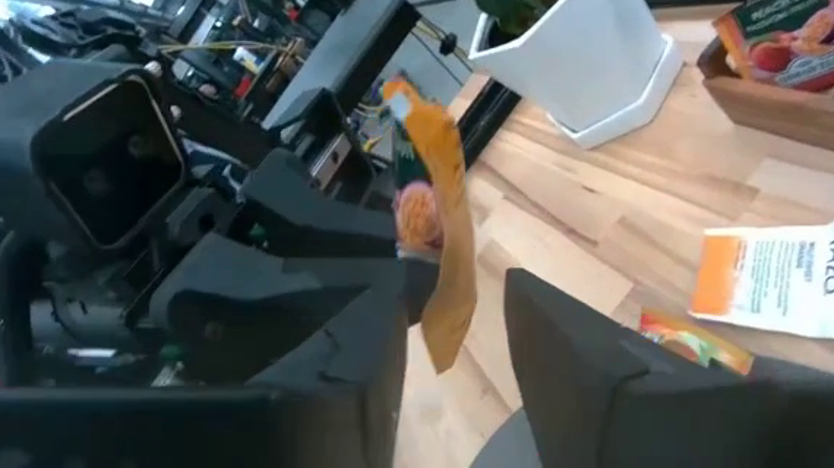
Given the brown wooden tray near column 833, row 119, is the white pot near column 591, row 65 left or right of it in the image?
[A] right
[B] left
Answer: B
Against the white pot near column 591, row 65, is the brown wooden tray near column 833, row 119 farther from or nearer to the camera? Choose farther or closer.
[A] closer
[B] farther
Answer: A
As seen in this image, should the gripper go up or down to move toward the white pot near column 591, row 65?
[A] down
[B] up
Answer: B
